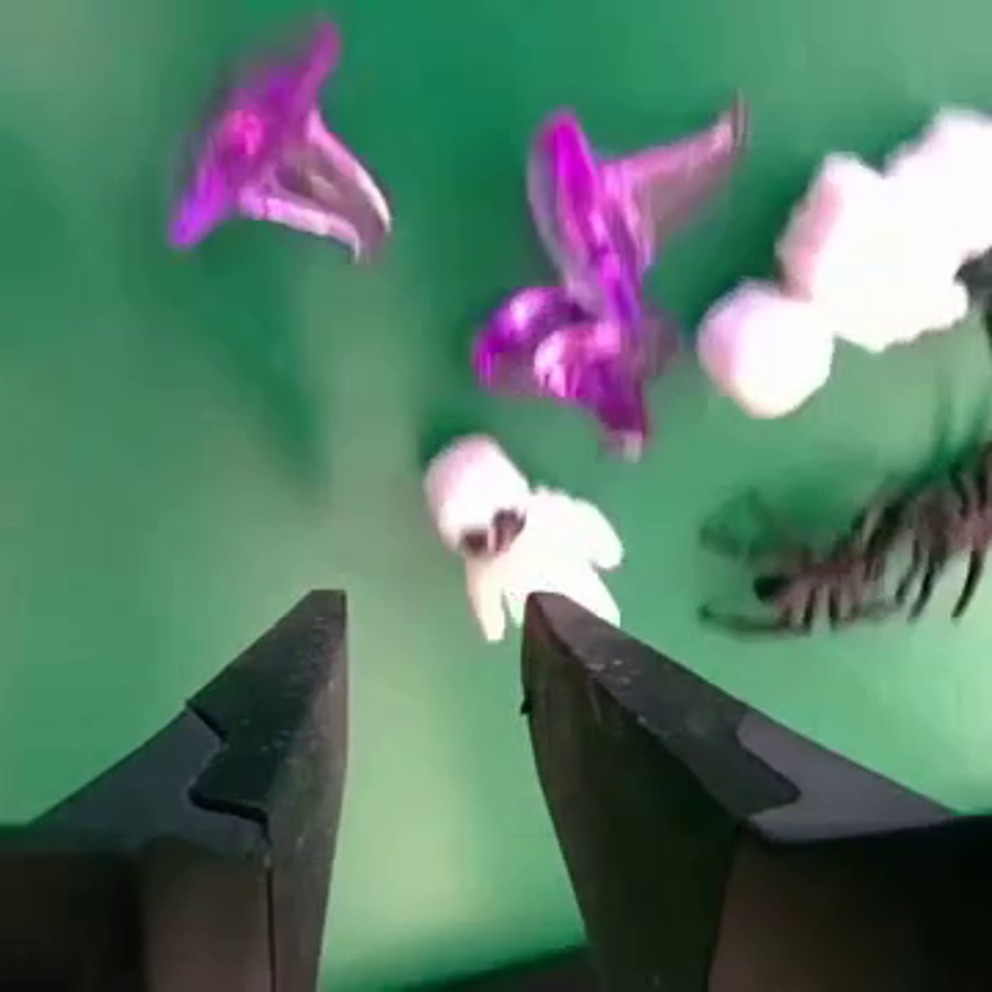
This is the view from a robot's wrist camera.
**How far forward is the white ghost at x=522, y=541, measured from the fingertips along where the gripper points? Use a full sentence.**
The forward distance from the fingertips along the tool axis to the white ghost at x=522, y=541 is 0.4 in.

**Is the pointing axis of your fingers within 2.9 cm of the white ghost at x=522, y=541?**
yes

